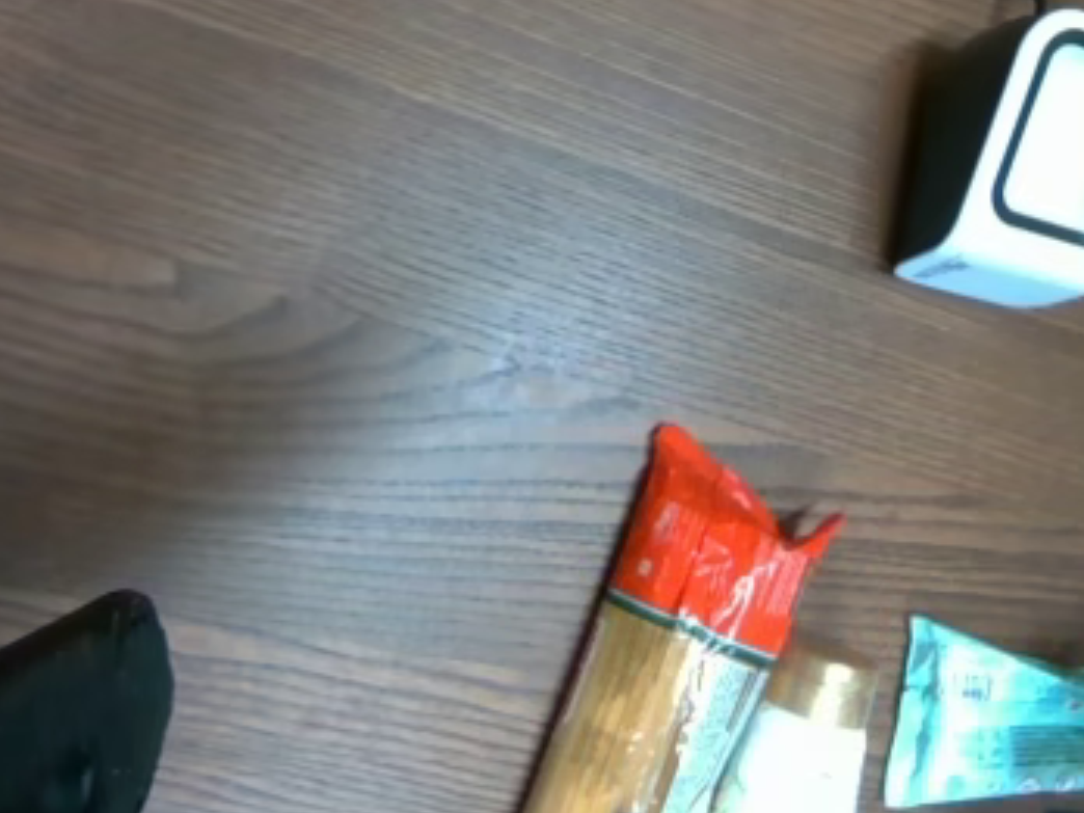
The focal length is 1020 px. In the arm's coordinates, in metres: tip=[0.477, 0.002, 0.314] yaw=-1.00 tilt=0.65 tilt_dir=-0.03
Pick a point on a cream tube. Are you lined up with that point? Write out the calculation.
Cream tube: at (786, 805)
Spot straight below the gripper: (347, 430)
Offset right in the image ≈ 0.166 m
Offset up in the image ≈ -0.148 m
Image right, in the arm's axes = (cos(yaw), sin(yaw)) = (cos(-1.00), sin(-1.00)) = (0.540, -0.841)
Image up, in the arm's axes = (-sin(yaw), cos(yaw)) = (0.841, 0.540)
Move = offset right × image right + offset up × image up = 0.166 × (0.540, -0.841) + (-0.148) × (0.841, 0.540) = (-0.035, -0.220) m
New position = tip + move = (0.477, 0.002) + (-0.035, -0.220) = (0.442, -0.218) m
Length of the move = √((-0.035)² + (-0.220)²) = 0.223 m
Lined up (within 0.02 m)? 0.223 ≥ 0.02, so no
